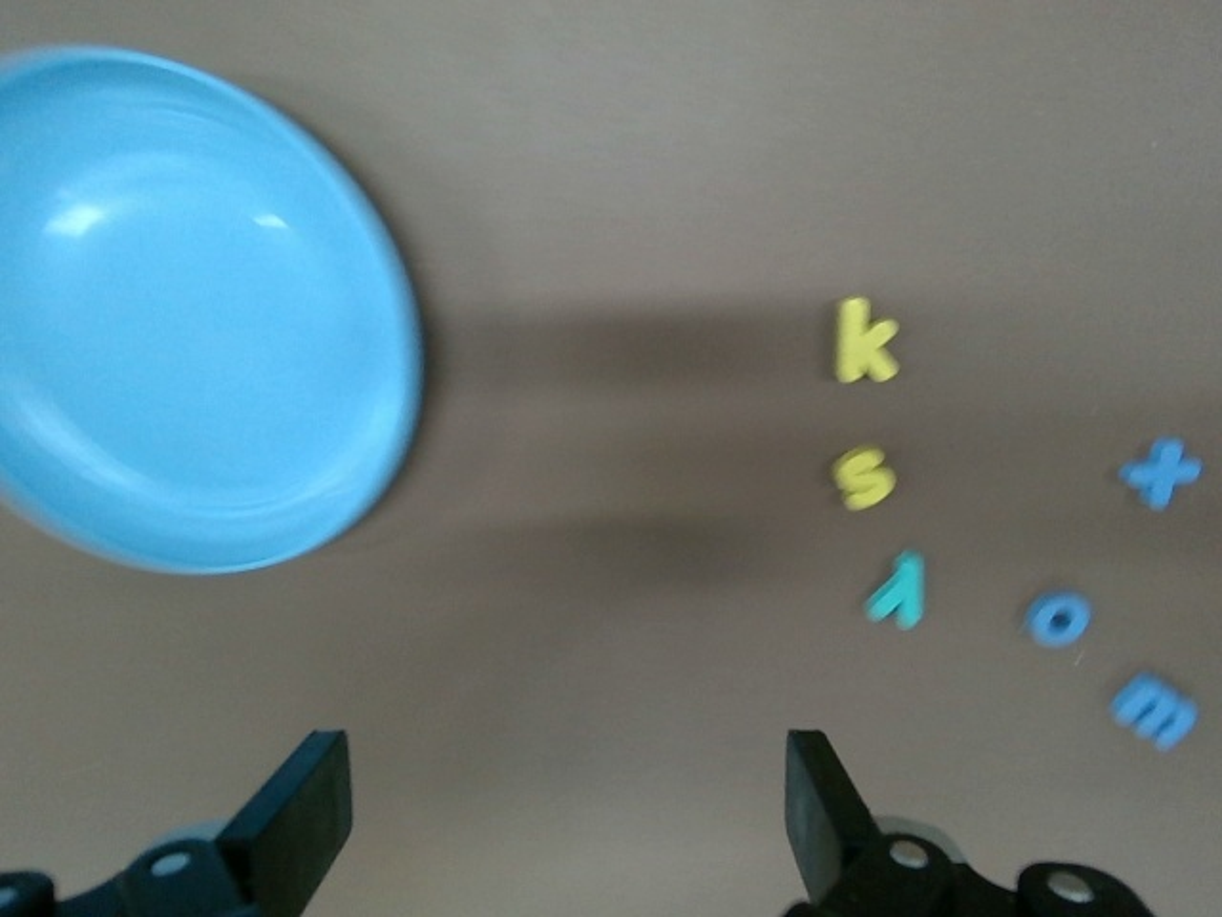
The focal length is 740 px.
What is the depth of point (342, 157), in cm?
28.1
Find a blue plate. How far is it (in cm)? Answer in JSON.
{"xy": [210, 325], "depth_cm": 29.5}
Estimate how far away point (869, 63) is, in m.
0.271
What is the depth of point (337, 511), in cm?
30.7
